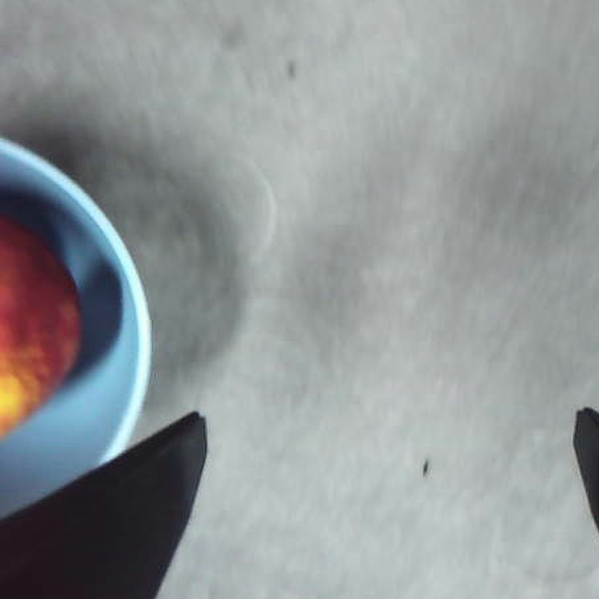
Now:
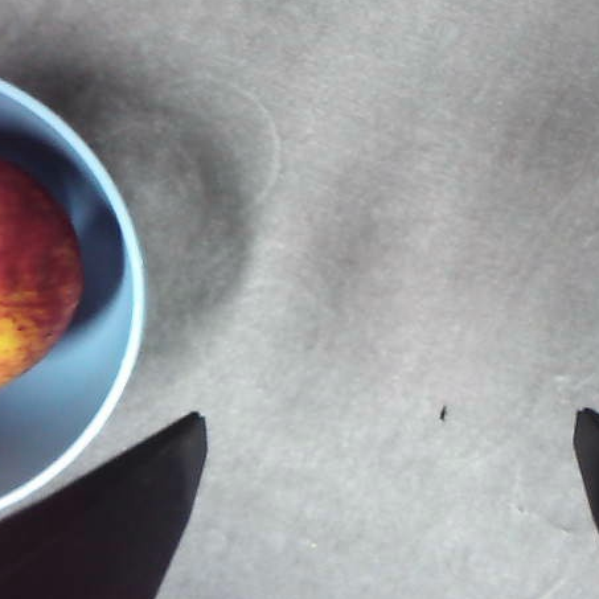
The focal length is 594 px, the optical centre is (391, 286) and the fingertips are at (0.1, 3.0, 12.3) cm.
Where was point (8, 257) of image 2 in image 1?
[18, 315]
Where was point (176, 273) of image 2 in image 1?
[170, 329]
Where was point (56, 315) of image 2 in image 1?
[56, 368]
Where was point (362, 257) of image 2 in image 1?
[352, 316]
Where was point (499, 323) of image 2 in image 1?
[479, 381]
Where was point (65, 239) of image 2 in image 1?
[67, 295]
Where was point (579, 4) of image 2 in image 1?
[554, 94]
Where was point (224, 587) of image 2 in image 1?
out of view
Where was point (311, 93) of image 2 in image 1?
[308, 163]
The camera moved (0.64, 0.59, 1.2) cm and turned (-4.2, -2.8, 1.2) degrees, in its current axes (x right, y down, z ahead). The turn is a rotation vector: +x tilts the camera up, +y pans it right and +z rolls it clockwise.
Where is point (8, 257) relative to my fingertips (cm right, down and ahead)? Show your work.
Match in image 1: (18, 315)
Lens distortion: small
Without the rotation = (18, 315) rotated by (4.2, 2.8, -1.2) degrees = (58, 278)
Parallax in x = 58 - 8 = 50 px
Pixels from centre = 58 - 391 = -333 px
Depth = (focal length × move right - pixels from centre × move ahead) / parallax = (594 × 0.64 - (-333) × 1.2) / 50 = (380.16 - (-399.6)) / 50 = 779.76 / 50 = 15.6 cm
Right of the camera = (x - centre x) × depth / focal length = (8 - 391) × 15.6 / 594 = -10.1 cm
Down from the camera = (y - centre y) × depth / focal length = (257 - 286) × 15.6 / 594 = -0.8 cm
From the fingertips = (right, down, depth) - fingertips = (-10.1, -0.8, 15.6) - (0.1, 3.0, 12.3) = (-10.2, -3.8, 3.3) cm
Would the fingertips close on that exact spot? no
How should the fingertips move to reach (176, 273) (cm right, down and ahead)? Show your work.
Match in image 1: (170, 329)
Lens distortion: small
Without the rotation = (170, 329) rotated by (4.2, 2.8, -1.2) degrees = (204, 289)
Parallax in x = 204 - 176 = 28 px
Pixels from centre = 204 - 391 = -187 px
Depth = (focal length × move right - pixels from centre × move ahead) / parallax = (594 × 0.64 - (-187) × 1.2) / 28 = (380.16 - (-224.4)) / 28 = 604.56 / 28 = 21.6 cm
Right of the camera = (x - centre x) × depth / focal length = (176 - 391) × 21.6 / 594 = -7.8 cm
Down from the camera = (y - centre y) × depth / focal length = (273 - 286) × 21.6 / 594 = -0.5 cm
From the fingertips = (right, down, depth) - fingertips = (-7.8, -0.5, 21.6) - (0.1, 3.0, 12.3) = (-7.9, -3.5, 9.3) cm
Would the fingertips close on that exact spot? no
